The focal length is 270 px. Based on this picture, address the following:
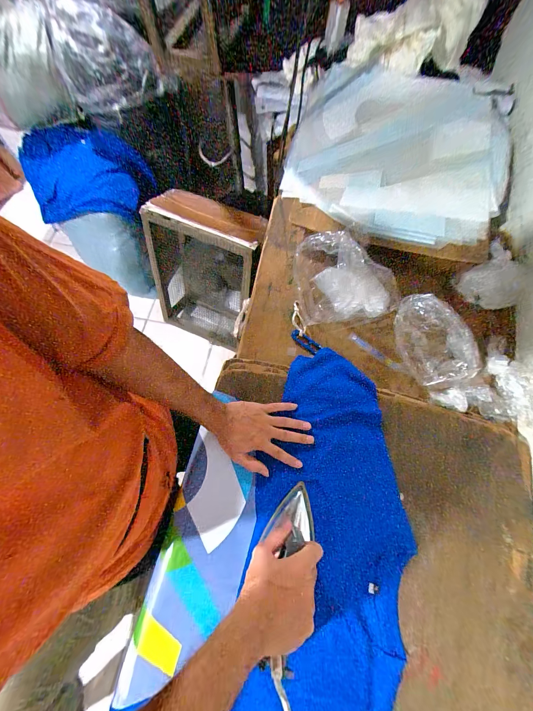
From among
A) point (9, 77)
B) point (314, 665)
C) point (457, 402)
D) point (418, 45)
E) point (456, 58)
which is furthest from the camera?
point (9, 77)

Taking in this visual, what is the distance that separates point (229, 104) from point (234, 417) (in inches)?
46.04

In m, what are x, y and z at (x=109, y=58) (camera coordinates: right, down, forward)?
(-0.499, -0.940, 0.850)

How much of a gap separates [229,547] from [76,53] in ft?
5.04

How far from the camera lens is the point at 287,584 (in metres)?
0.35

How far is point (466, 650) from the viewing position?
41.8 centimetres

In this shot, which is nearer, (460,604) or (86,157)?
(460,604)

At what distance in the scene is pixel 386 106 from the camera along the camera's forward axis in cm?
73.6

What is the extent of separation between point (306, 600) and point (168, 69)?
4.940ft

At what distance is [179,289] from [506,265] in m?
1.24

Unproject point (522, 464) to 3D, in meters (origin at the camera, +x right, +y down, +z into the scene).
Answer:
(0.481, 0.205, 0.502)

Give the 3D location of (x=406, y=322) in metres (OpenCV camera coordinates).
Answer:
(0.303, -0.071, 0.577)

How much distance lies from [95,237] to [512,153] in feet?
4.93

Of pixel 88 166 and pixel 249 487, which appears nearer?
pixel 249 487

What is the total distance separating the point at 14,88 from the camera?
1025 millimetres

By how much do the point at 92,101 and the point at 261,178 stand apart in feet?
2.78

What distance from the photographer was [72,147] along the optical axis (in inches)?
43.83

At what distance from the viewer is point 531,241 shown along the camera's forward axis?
23.55 inches

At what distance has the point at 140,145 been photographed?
1.15m

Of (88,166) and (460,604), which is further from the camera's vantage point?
(88,166)

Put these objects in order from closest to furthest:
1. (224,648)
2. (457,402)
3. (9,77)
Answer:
(224,648), (457,402), (9,77)

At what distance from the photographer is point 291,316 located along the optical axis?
63.3cm

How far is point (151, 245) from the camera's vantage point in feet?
3.68
